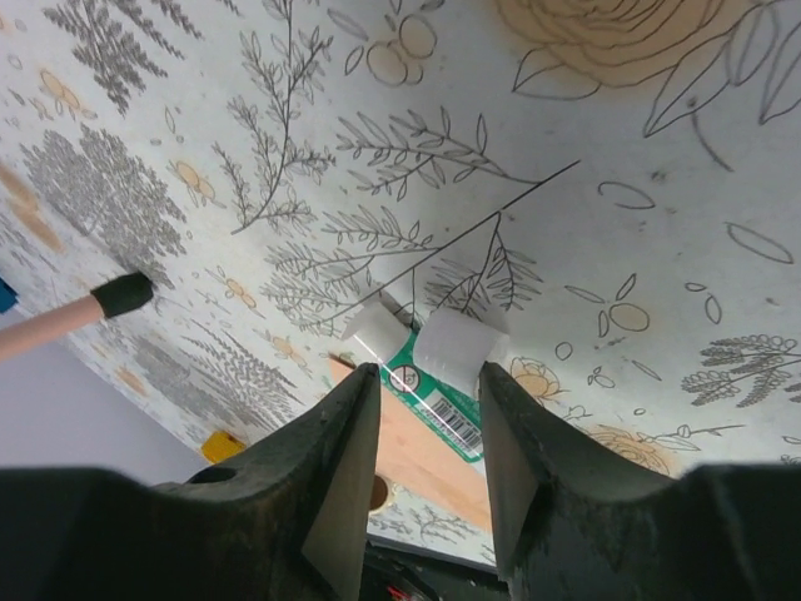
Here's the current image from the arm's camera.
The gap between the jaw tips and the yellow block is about 38.4 cm.
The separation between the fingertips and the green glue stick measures 3.0 cm.
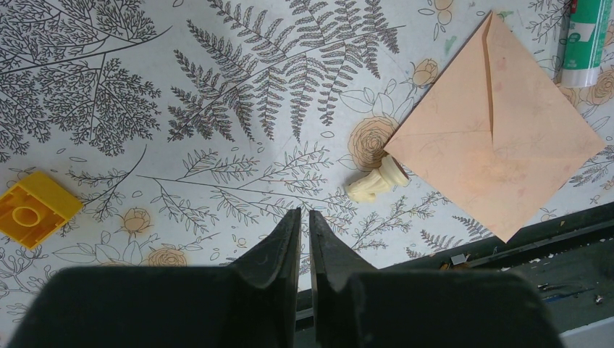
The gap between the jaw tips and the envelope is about 17.3 cm.
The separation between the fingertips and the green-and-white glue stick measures 22.4 cm.
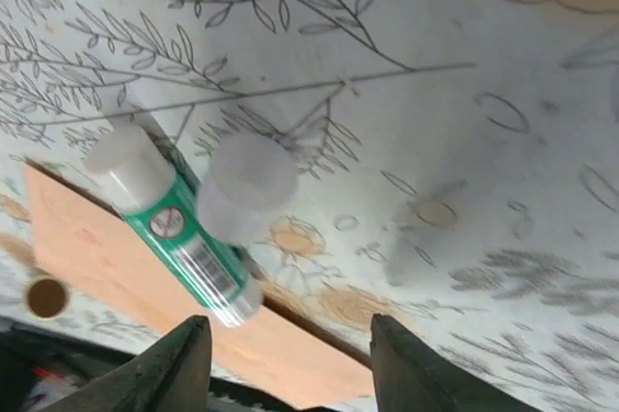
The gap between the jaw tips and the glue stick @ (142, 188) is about 5.2 cm.
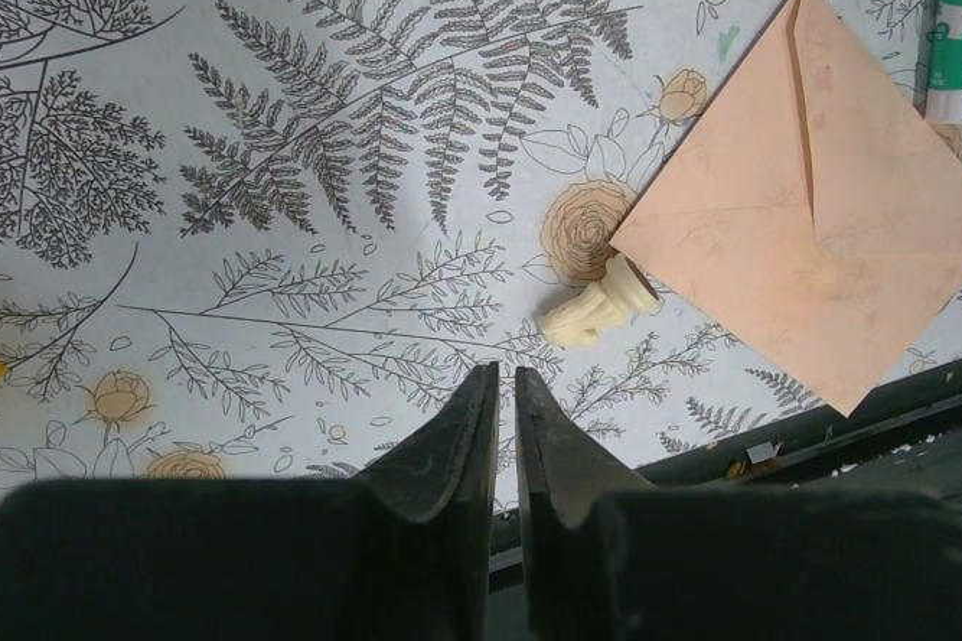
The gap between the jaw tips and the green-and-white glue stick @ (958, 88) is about 20.8 cm.
